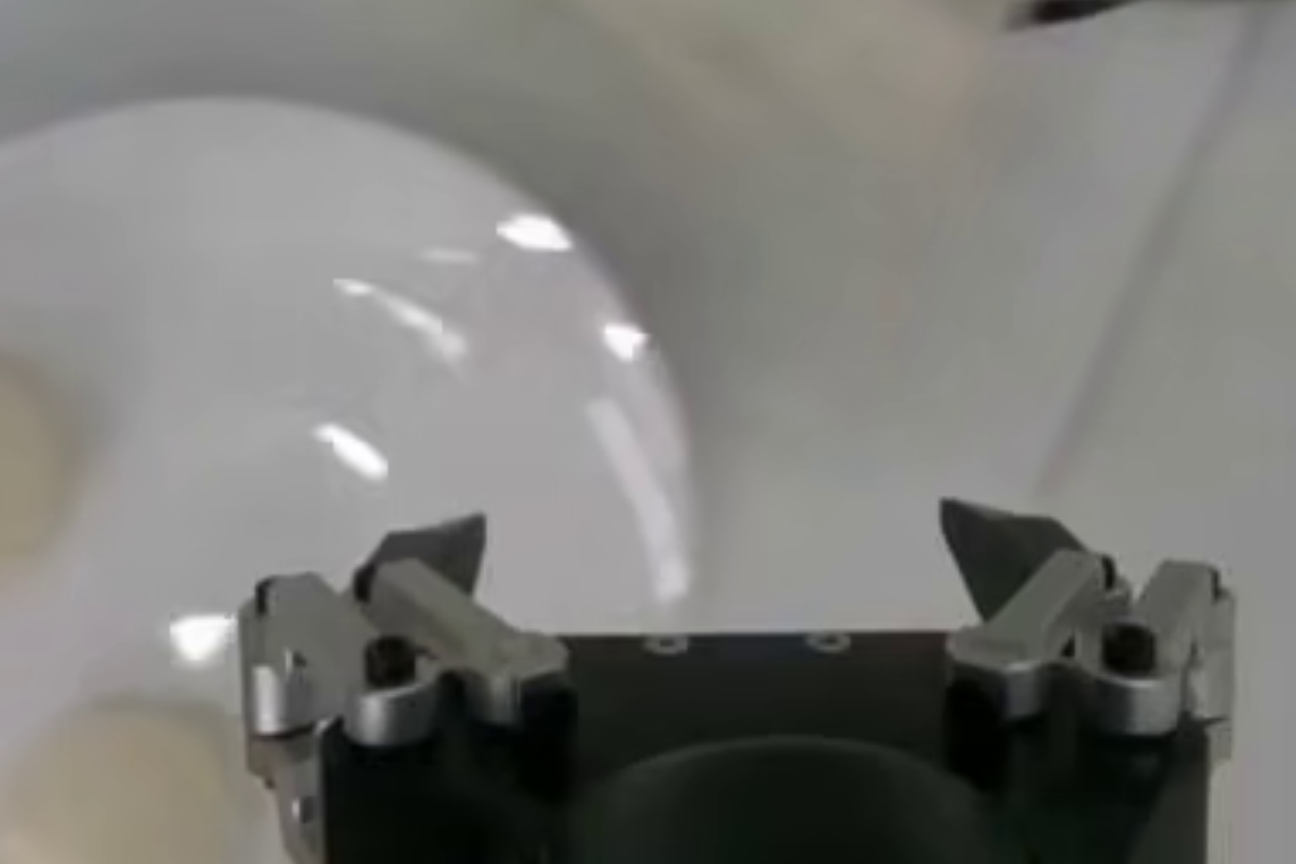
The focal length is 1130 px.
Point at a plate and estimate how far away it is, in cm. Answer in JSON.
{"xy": [338, 345], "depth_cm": 37.8}
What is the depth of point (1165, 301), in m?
0.525
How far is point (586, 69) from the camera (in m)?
0.406
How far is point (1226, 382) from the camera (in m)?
0.546
